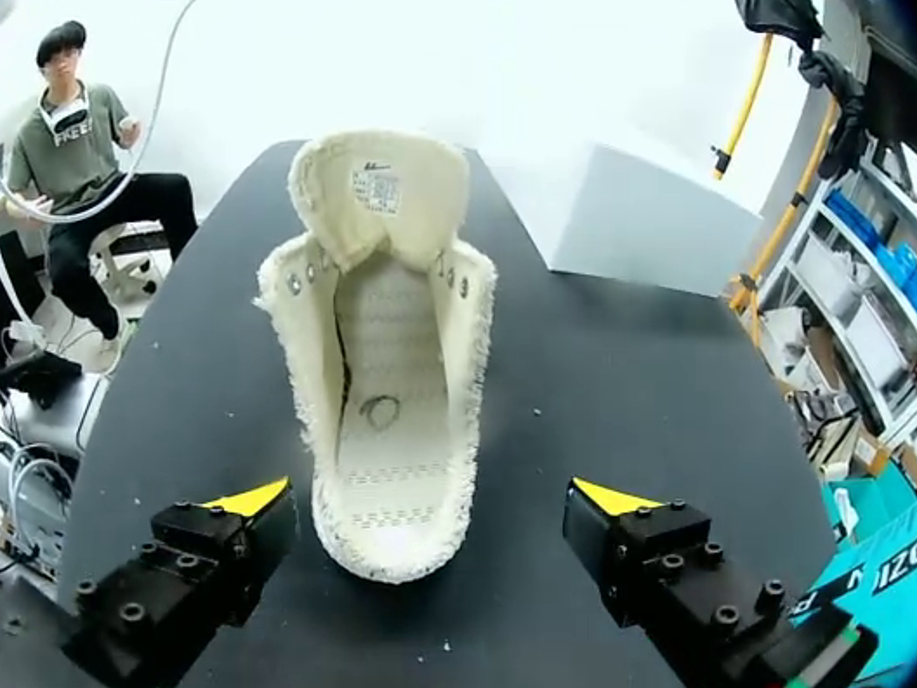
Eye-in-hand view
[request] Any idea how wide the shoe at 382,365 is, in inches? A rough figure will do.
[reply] 3 in
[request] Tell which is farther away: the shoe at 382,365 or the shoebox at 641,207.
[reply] the shoebox
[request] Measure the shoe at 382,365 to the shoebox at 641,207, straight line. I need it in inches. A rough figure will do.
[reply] 11 in
